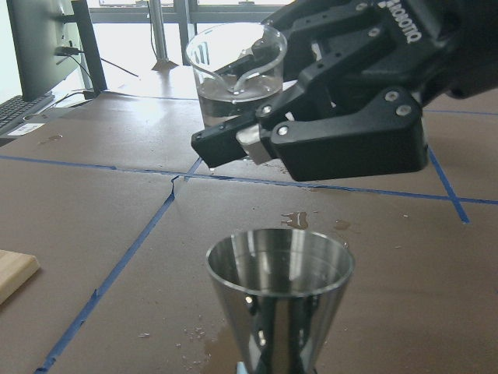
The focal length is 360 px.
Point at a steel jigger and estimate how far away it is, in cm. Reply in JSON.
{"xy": [281, 280], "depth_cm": 19.3}
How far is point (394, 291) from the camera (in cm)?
36.6
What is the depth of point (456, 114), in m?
0.821
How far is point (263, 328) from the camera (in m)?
0.144
